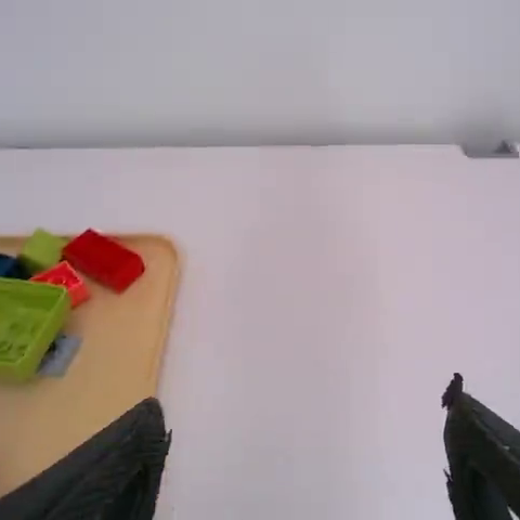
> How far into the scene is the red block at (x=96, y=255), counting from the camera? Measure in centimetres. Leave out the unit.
35.7
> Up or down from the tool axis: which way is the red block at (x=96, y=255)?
down
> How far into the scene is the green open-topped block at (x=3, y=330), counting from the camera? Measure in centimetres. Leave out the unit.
29.4
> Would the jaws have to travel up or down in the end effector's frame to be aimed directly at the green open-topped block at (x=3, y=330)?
down
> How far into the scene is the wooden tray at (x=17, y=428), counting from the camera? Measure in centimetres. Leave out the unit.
28.1
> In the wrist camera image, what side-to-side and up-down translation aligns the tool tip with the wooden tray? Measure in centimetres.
left 19.2, down 15.0
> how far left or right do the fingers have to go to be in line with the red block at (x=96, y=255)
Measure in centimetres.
left 17.5
